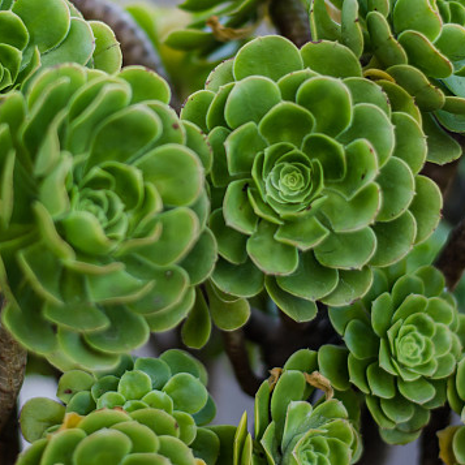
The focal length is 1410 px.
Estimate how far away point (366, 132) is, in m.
0.72
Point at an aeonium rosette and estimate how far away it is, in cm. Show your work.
Pixel: (90, 212)
Edges: (82, 67), (98, 369)
Size in pixels = √((98 - 82)² + (369 - 67)²) = 302 px
Physical size ≈ 14.6 cm
Distance from the camera = focal length × physical size / size in pixels = 1410 × 14.6 / 302 = 68.2 cm
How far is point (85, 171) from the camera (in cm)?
69.6
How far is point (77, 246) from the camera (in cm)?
66.8
